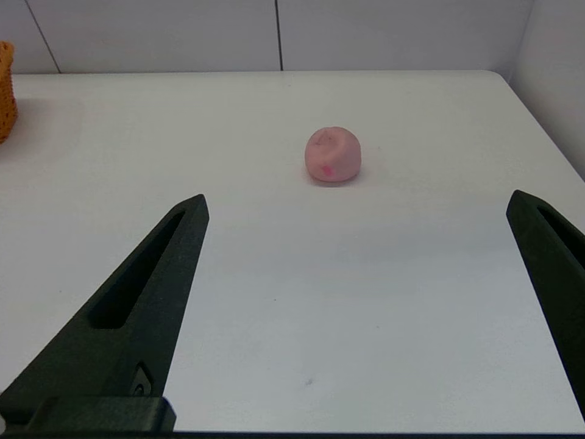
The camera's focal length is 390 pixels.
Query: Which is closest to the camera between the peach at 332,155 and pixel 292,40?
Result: The peach at 332,155
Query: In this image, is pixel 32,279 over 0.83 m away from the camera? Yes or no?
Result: No
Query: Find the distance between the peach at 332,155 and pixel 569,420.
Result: 0.289 m
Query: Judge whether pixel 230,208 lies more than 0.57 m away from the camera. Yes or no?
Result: No
